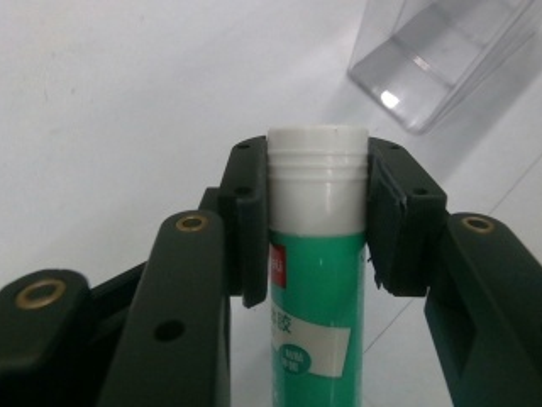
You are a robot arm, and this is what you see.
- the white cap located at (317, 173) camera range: 98 mm
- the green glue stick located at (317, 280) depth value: 101 mm
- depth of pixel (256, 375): 160 mm
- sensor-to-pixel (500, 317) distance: 54 mm
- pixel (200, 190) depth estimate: 189 mm
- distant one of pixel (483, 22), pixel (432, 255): pixel (483, 22)
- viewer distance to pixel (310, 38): 225 mm
